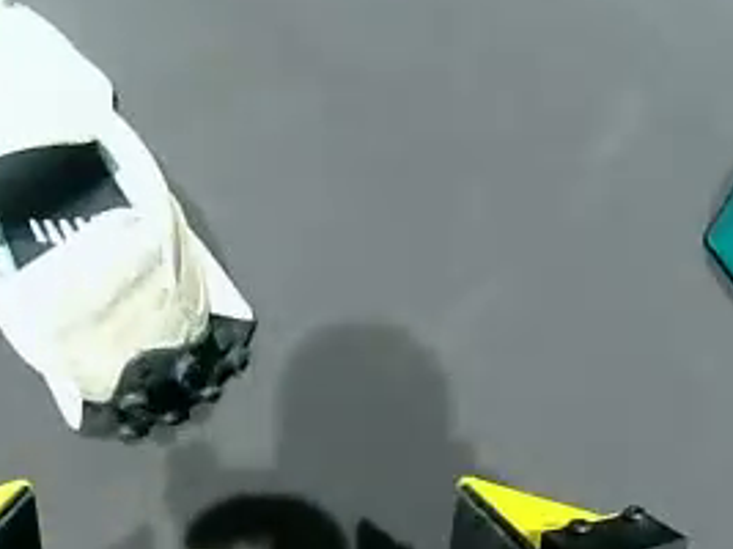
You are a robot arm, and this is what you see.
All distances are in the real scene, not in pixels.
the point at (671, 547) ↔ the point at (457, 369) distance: 7.3 inches
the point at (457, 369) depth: 10.1 inches
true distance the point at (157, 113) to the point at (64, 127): 4.4 inches
